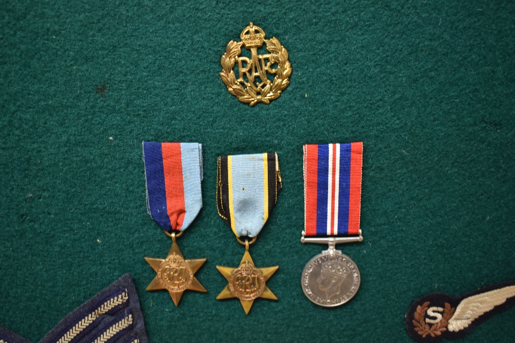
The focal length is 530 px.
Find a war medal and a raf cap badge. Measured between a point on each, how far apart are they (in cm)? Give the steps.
War medal: at (174, 210), depth ≈ 32.8 cm
Raf cap badge: at (256, 68), depth ≈ 31.7 cm
Gap in the image plane ≈ 9.9 cm
Depth gap = 32.8 - 31.7 = 1.1 cm
Total distance = √(gap in the image plane² + depth gap²) = √(9.9² + 1.1²) = 10.0 cm
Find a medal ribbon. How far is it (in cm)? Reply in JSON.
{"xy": [332, 188], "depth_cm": 32.8}
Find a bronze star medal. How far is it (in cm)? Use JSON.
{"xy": [246, 282], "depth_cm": 33.3}
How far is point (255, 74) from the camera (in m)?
0.317
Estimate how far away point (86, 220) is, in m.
0.335
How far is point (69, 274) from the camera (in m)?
0.341
